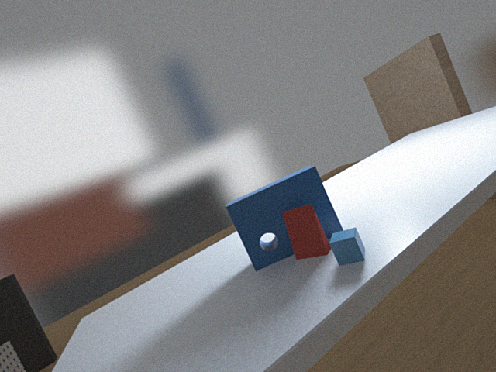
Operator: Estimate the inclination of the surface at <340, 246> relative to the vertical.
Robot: 1 deg
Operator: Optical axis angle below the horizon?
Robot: 3 deg
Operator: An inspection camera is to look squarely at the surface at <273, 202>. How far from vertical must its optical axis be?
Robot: 90 deg
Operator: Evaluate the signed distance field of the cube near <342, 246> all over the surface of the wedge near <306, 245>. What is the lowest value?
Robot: 2.4 cm
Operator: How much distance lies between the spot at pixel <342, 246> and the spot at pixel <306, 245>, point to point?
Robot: 8.6 cm
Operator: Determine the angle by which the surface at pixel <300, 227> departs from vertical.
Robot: 15 deg
